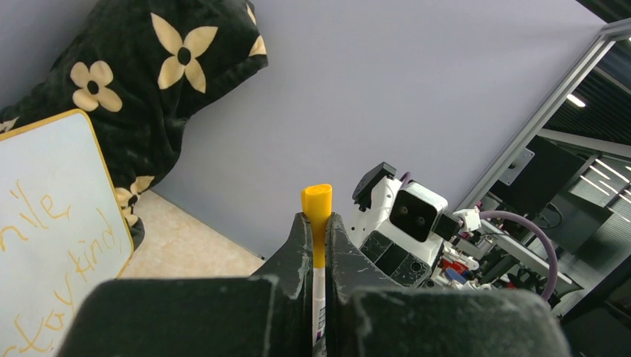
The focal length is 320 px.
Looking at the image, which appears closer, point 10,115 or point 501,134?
point 10,115

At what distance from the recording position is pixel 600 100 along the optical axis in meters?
4.072

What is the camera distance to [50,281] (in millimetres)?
396

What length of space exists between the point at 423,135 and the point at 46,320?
0.792 m

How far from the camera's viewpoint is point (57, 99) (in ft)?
1.993

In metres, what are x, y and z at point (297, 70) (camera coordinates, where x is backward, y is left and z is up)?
(-0.796, 0.058, 0.269)

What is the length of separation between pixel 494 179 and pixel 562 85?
0.266m

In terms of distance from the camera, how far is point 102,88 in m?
0.613

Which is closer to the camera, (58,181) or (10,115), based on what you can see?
(58,181)

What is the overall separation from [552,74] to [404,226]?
0.730 meters

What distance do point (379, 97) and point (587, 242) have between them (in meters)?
5.293

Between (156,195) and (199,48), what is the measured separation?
0.409 metres

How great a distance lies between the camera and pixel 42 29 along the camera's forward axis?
669mm

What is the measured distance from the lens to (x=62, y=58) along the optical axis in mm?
647

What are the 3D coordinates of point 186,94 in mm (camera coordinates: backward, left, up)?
(-675, 284, 177)

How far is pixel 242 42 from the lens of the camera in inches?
26.59

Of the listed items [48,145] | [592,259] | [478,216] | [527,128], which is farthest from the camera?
[592,259]

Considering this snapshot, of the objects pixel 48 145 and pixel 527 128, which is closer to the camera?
pixel 48 145

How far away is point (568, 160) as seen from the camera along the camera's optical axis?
0.880 m

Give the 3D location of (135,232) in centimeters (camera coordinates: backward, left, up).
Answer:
(-67.7, 39.4, -11.4)

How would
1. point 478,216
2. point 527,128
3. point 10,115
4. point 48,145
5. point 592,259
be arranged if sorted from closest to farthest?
point 478,216 → point 48,145 → point 10,115 → point 527,128 → point 592,259

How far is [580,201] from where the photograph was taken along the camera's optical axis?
4772mm

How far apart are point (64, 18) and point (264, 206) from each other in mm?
628
